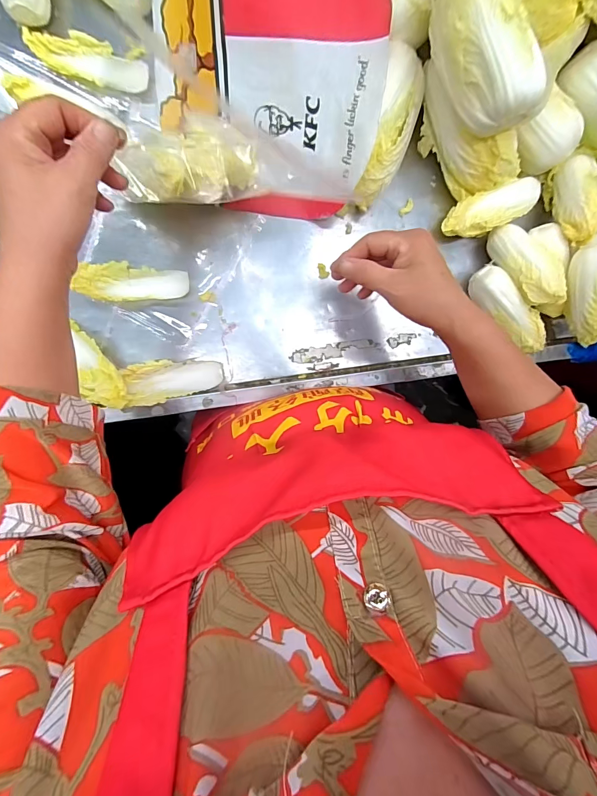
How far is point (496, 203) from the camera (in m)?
0.423
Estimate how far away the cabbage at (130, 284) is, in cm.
42.8
